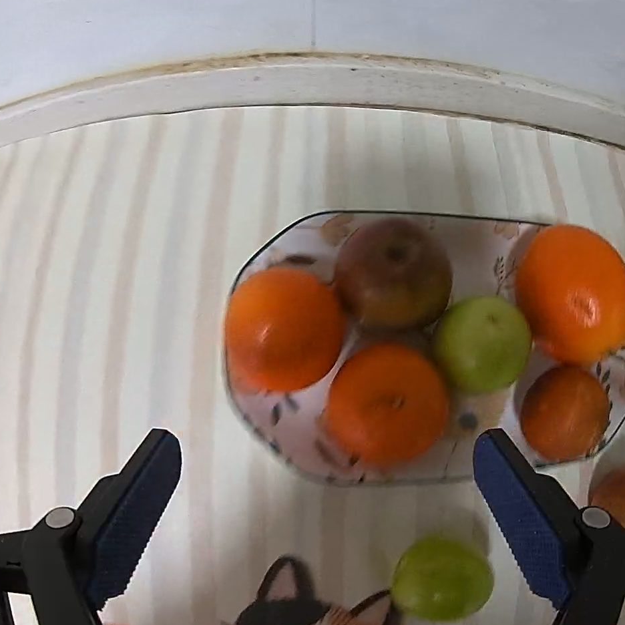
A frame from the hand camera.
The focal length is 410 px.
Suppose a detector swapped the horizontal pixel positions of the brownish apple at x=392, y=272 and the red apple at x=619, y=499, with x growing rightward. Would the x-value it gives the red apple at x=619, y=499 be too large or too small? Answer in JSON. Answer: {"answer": "too small"}
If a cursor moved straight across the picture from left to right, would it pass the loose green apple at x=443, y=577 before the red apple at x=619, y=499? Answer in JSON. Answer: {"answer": "yes"}
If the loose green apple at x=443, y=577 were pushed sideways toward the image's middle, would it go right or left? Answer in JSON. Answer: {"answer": "left"}
